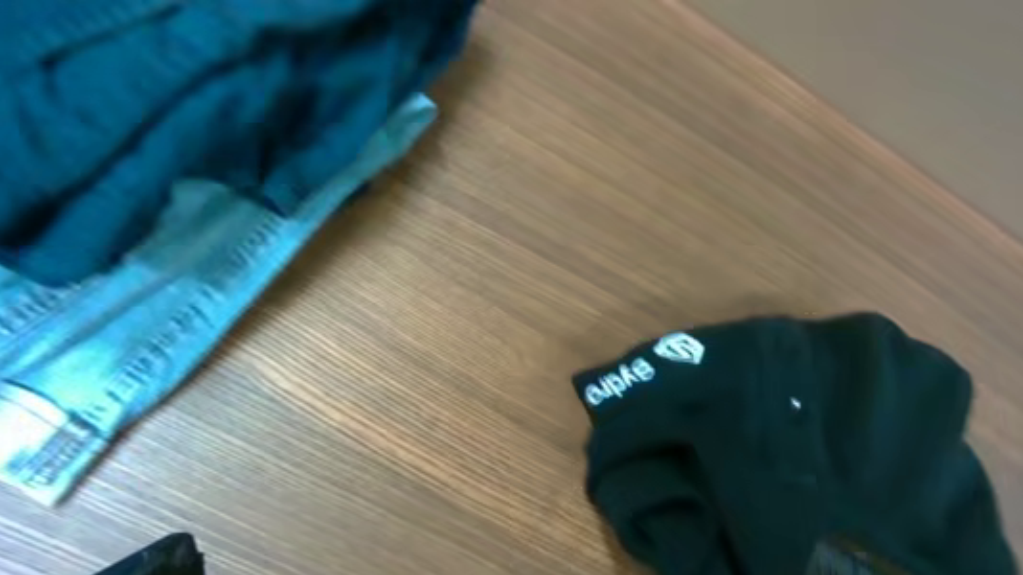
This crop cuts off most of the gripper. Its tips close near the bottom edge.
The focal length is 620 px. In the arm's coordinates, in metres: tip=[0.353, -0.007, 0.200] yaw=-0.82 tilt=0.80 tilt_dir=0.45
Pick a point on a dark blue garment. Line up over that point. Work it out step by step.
Dark blue garment: pixel (77, 102)
Where the gripper would land: (378, 545)
Offset right in the picture ~ -0.119 m
Offset up in the picture ~ 0.142 m
Picture right, in the arm's axes = (cos(yaw), sin(yaw)) = (cos(-0.82), sin(-0.82)) = (0.682, -0.731)
Picture up, in the arm's axes = (-sin(yaw), cos(yaw)) = (0.731, 0.682)
Move = offset right * picture right + offset up * picture up = -0.119 * (0.682, -0.731) + 0.142 * (0.731, 0.682) = (0.023, 0.184) m
Goal = tip + move = (0.353, -0.007) + (0.023, 0.184) = (0.376, 0.177) m
Length of the move = sqrt(0.023**2 + 0.184**2) = 0.185 m
Lined up already (within 0.02 m)? 0.185 >= 0.02, so no
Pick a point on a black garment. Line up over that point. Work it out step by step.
Black garment: pixel (774, 439)
Where the gripper would land: (378, 545)
Offset right in the picture ~ 0.205 m
Offset up in the picture ~ 0.055 m
Picture right, in the arm's axes = (cos(yaw), sin(yaw)) = (cos(-0.82), sin(-0.82)) = (0.682, -0.731)
Picture up, in the arm's axes = (-sin(yaw), cos(yaw)) = (0.731, 0.682)
Move = offset right * picture right + offset up * picture up = 0.205 * (0.682, -0.731) + 0.055 * (0.731, 0.682) = (0.180, -0.112) m
Goal = tip + move = (0.353, -0.007) + (0.180, -0.112) = (0.533, -0.119) m
Length of the move = sqrt(0.180**2 + (-0.112)**2) = 0.212 m
Lined up already (within 0.02 m)? 0.212 >= 0.02, so no
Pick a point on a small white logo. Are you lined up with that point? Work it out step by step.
Small white logo: pixel (635, 372)
Where the gripper would land: (378, 545)
Offset right in the picture ~ 0.127 m
Offset up in the picture ~ 0.089 m
Picture right, in the arm's axes = (cos(yaw), sin(yaw)) = (cos(-0.82), sin(-0.82)) = (0.682, -0.731)
Picture up, in the arm's axes = (-sin(yaw), cos(yaw)) = (0.731, 0.682)
Move = offset right * picture right + offset up * picture up = 0.127 * (0.682, -0.731) + 0.089 * (0.731, 0.682) = (0.152, -0.032) m
Goal = tip + move = (0.353, -0.007) + (0.152, -0.032) = (0.505, -0.039) m
Length of the move = sqrt(0.152**2 + (-0.032)**2) = 0.155 m
Lined up (within 0.02 m)? 0.155 >= 0.02, so no
